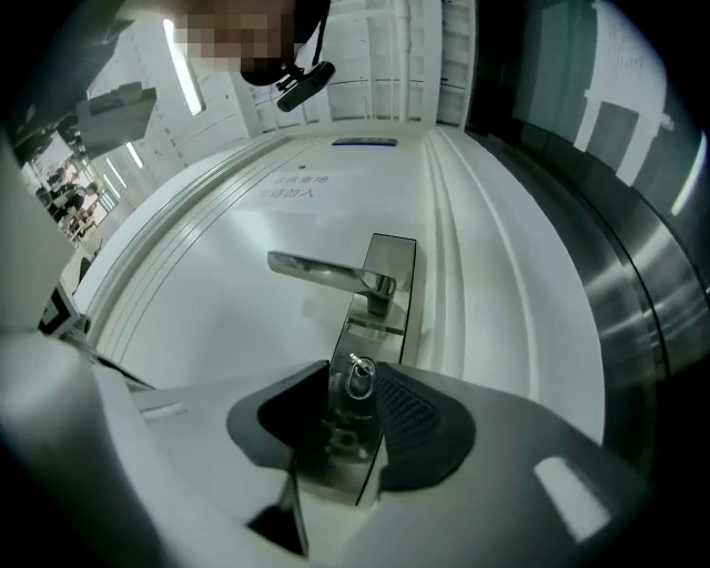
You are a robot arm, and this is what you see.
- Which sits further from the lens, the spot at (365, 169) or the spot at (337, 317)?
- The spot at (365, 169)
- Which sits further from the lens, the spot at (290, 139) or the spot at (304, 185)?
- The spot at (290, 139)
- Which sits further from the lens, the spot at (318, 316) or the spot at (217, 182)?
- The spot at (217, 182)
